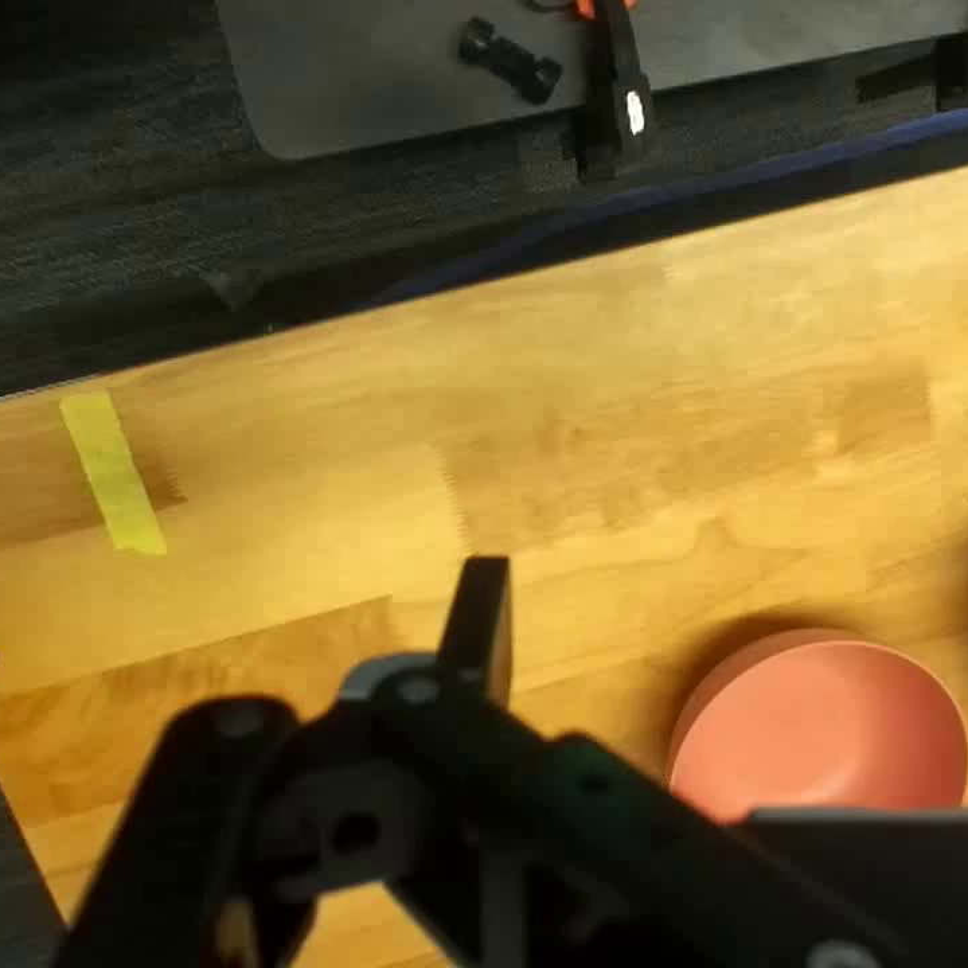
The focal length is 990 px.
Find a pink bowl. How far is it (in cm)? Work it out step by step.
Pixel: (820, 726)
Endpoints: (674, 730), (958, 713)
Span in pixels = √((958 - 674)² + (730 - 713)²) = 285 px
True span ≈ 16.3 cm
Depth = focal length × true span / span in pixels = 990 × 16.3 / 285 = 56.6 cm
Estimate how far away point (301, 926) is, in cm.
10.9
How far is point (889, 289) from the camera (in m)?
0.541
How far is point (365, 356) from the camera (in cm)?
51.1
